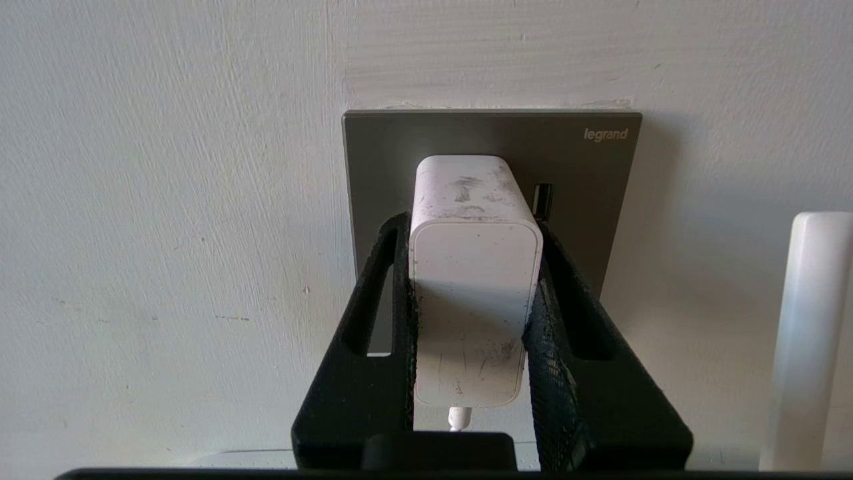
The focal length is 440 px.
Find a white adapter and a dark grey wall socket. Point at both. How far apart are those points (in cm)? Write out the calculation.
White adapter: at (475, 279), depth ≈ 9.8 cm
Dark grey wall socket: at (493, 133), depth ≈ 12.9 cm
Offset across the image ≈ 4.2 cm
Depth offset = 12.9 − 9.8 = 3.1 cm
Straight-line distance = √(offset across the image² + depth offset²) = √(4.2² + 3.1²) = 5.2 cm
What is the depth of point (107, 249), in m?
0.161
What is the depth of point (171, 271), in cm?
16.6
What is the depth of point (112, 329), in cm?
17.7
